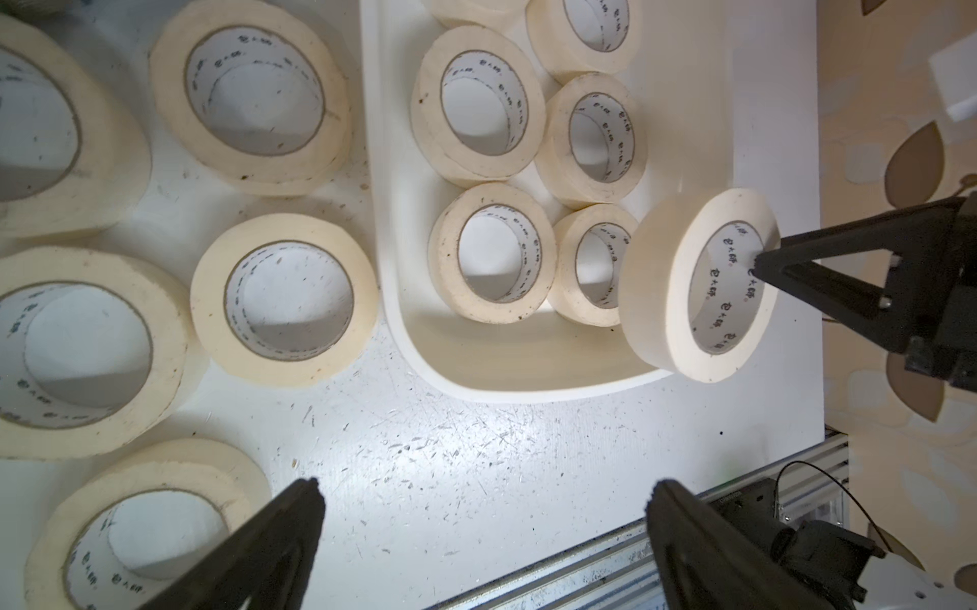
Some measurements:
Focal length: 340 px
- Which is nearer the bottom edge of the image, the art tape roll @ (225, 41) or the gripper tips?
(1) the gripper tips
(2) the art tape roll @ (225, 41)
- 1
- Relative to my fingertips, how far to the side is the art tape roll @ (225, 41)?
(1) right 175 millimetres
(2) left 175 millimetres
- 2
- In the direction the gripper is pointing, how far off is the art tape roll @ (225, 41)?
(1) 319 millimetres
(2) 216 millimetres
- 2
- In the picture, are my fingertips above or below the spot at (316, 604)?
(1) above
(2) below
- 1
